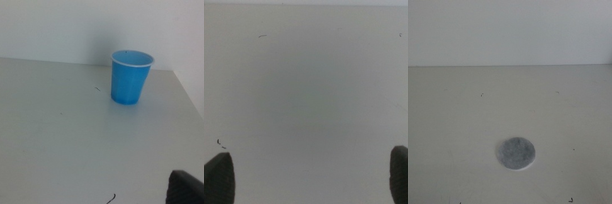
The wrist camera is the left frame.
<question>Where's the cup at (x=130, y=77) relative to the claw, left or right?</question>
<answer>Right.</answer>
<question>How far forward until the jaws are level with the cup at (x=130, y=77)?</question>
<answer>13.6 in.</answer>
